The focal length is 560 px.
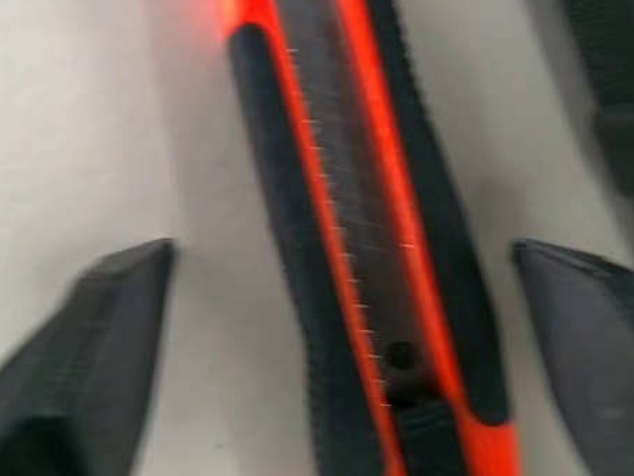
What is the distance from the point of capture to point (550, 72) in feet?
0.38

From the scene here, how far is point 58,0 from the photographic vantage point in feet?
0.33

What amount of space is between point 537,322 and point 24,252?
0.306 feet

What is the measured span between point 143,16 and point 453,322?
8.1 cm

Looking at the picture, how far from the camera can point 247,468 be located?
0.349 feet

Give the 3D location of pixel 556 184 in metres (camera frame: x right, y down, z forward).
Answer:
(0.051, -0.011, 0.118)

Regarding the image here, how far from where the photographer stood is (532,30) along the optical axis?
0.12 meters

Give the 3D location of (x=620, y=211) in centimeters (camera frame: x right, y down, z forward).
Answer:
(6.5, -0.6, 12.0)

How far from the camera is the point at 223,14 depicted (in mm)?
96

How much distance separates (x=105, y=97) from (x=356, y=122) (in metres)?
0.05

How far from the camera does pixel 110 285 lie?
7.8 centimetres

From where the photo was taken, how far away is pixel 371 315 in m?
0.10

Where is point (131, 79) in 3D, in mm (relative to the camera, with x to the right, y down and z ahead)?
(-35, -30, 103)

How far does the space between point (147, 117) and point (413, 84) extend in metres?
0.05

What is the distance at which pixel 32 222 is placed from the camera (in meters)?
0.10

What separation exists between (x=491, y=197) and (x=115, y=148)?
0.250 feet

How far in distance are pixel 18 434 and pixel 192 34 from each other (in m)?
0.08

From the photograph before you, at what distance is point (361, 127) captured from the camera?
3.85 inches
